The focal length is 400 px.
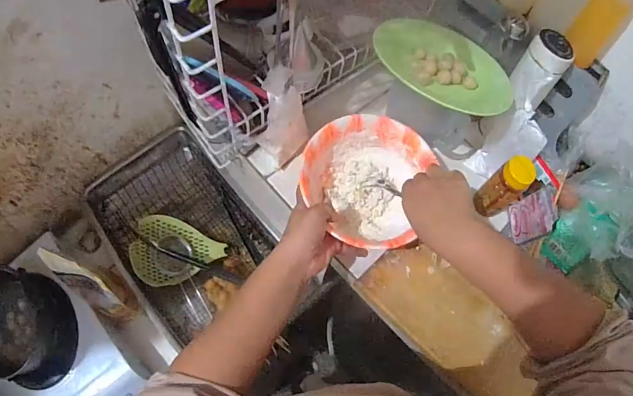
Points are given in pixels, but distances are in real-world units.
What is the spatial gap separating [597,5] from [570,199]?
0.308 metres

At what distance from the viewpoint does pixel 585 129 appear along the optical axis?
1.887ft

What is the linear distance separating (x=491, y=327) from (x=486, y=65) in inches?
14.32

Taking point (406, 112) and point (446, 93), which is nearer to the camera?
point (446, 93)

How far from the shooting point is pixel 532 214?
0.526 meters

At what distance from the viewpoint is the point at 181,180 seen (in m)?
0.798

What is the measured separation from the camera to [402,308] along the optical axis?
1.613 feet

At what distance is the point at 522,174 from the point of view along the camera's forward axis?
1.587 ft

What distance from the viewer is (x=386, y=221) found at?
0.547 m

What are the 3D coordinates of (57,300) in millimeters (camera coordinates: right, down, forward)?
(-464, 191, 583)

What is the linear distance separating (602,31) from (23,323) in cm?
104.3

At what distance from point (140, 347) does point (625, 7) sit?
986 mm

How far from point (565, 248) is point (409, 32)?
0.424 m

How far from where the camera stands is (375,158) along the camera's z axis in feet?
1.857

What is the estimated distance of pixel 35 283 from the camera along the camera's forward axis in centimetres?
57.9

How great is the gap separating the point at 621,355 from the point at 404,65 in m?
0.411

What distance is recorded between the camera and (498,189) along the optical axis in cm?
51.1

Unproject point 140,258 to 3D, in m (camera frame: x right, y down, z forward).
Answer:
(-0.332, 0.119, 0.692)

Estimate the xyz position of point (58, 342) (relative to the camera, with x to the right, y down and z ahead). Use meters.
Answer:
(-0.462, 0.268, 0.565)
